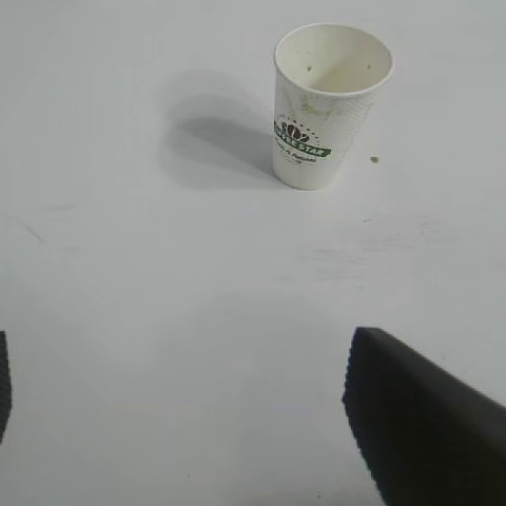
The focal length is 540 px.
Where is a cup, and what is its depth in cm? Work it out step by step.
Location: (332, 67)
Opposite edges: (274, 168), (352, 27)
Size in pixels = sqrt((352 - 274)^2 + (168 - 27)^2) = 161 px
True size ≈ 13.0 cm
Depth = focal length * true size / size in pixels = 540 * 13.0 / 161 = 43.6 cm
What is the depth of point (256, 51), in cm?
60.1
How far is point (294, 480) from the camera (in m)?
0.347
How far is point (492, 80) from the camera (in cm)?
56.7
